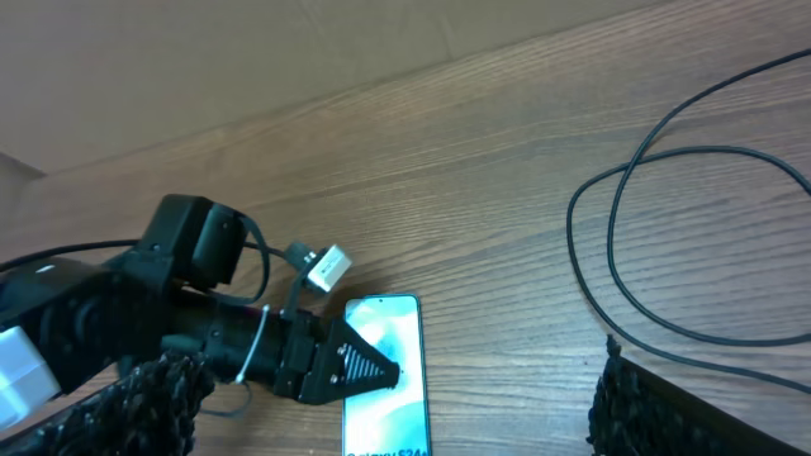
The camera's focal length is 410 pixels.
What's the straight-line gap from fingertip to the phone? Tell me briefly.
Approximately 0.320 m.
